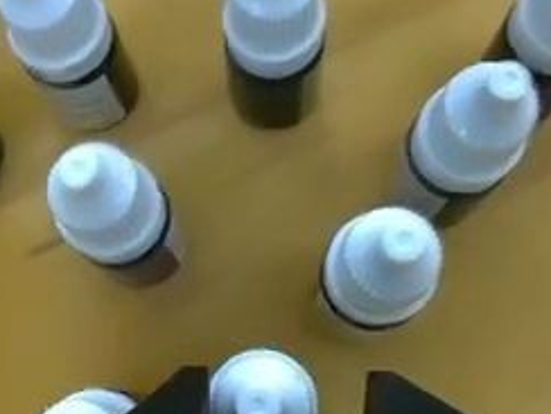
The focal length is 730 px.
What distance separates pixel column 258, row 10 from the white-capped food coloring bottle at column 263, row 406 in cm? Format: JSON -> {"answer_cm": 6.2}
How far off is pixel column 522, row 26 from pixel column 335, row 342 in cm? Format: JSON -> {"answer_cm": 6.7}
How long would a straight line from pixel column 430, row 263 to pixel column 339, row 363 be in cm? Format: JSON -> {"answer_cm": 4.4}
Is pixel column 522, row 26 further away from the camera than the white-capped food coloring bottle at column 263, row 406? Format: JSON -> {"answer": true}
Range to pixel column 258, row 10 in cm? Format: JSON -> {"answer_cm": 11.9}
At what distance from the camera does pixel column 339, row 363 appear in cm? Format: JSON -> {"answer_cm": 14.4}
